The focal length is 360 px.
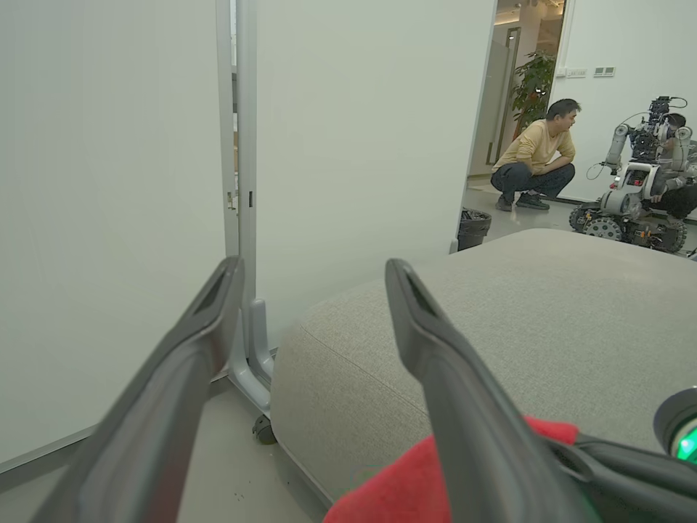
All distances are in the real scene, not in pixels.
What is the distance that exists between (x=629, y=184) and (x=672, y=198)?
57.4 cm

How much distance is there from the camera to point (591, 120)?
11.854 feet

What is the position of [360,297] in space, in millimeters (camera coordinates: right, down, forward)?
(20, 62, 636)

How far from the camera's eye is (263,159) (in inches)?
29.59

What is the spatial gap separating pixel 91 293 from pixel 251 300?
0.338 meters

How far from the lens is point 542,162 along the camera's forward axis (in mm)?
3211

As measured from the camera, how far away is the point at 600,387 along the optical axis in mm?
447

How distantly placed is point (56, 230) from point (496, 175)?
11.494 feet

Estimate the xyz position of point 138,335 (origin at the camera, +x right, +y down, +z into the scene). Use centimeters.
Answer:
(-40.6, 14.4, 65.0)

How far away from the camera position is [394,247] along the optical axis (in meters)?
1.206

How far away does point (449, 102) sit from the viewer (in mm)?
1208

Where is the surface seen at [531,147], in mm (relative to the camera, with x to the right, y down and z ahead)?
(1531, -963, 3157)

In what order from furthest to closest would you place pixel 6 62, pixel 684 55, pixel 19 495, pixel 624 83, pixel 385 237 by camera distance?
pixel 624 83
pixel 684 55
pixel 385 237
pixel 19 495
pixel 6 62

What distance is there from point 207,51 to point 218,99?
83 mm

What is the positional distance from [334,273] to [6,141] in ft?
2.517

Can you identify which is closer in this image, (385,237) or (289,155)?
(289,155)

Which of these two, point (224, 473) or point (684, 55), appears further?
point (684, 55)

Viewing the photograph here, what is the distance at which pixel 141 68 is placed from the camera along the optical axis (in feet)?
1.749

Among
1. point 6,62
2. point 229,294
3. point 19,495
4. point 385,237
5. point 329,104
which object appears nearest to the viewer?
point 229,294

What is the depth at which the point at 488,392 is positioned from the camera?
7.1cm

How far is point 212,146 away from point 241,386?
53.0cm

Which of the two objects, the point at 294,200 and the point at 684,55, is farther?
the point at 684,55

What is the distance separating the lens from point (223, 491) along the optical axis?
630mm
